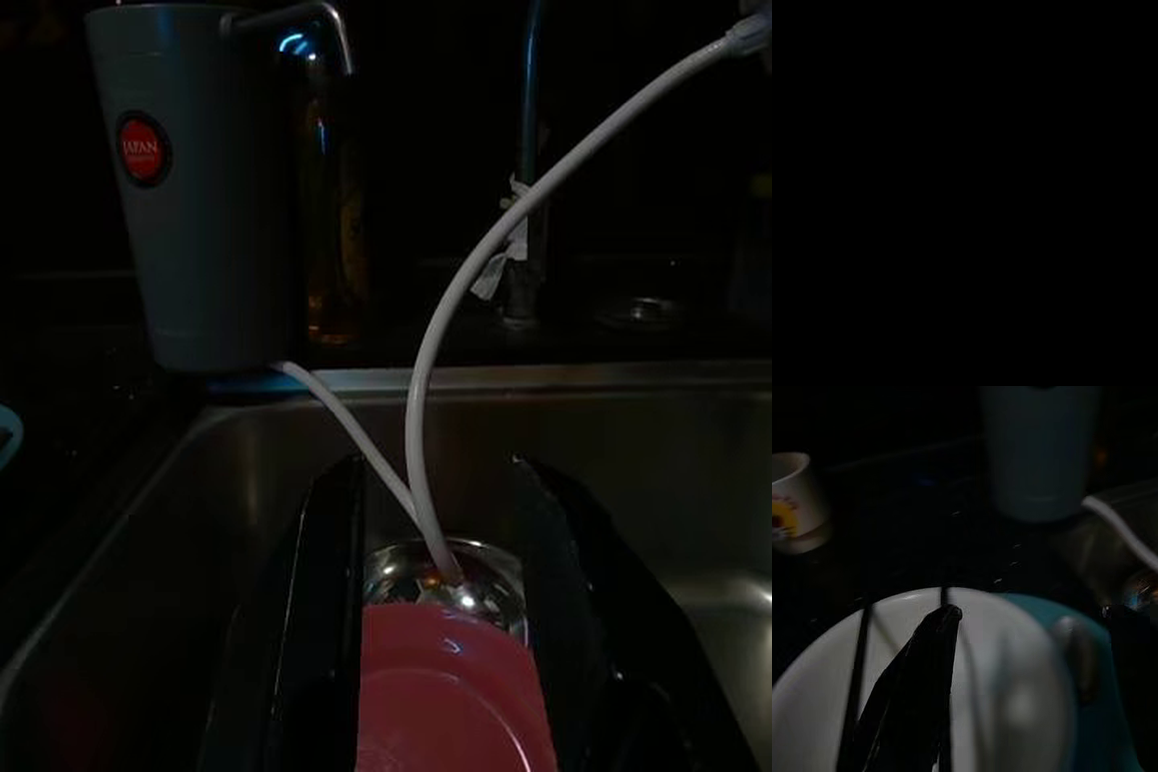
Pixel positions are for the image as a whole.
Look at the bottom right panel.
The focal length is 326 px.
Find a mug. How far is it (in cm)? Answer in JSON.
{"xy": [782, 502], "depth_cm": 31.8}
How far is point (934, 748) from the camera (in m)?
0.076
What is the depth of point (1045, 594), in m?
0.296
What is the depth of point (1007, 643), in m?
0.202
